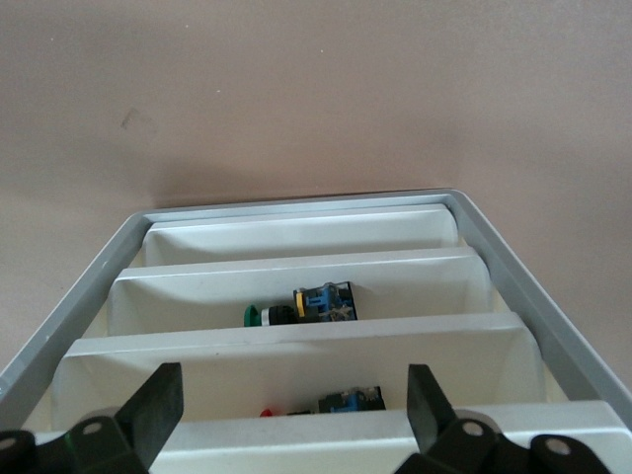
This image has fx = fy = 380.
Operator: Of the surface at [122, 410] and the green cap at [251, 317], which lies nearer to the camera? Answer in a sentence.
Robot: In the depth comparison of the surface at [122, 410] and the green cap at [251, 317], the closer one is the surface at [122, 410].
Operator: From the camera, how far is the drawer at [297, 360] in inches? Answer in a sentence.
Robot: The camera depth at the drawer at [297, 360] is 8.3 inches.
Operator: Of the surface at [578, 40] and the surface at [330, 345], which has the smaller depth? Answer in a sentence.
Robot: Between the surface at [578, 40] and the surface at [330, 345], the lens is nearest to the surface at [330, 345].
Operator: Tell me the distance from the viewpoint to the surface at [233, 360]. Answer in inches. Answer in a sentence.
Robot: The camera is separated from the surface at [233, 360] by 8.2 inches.
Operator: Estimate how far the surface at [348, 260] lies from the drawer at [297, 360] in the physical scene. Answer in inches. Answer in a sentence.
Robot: As the crow flies, the drawer at [297, 360] to the surface at [348, 260] is 3.2 inches.
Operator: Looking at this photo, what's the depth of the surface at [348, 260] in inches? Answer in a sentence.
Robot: The surface at [348, 260] appears at a camera distance of 10.3 inches.
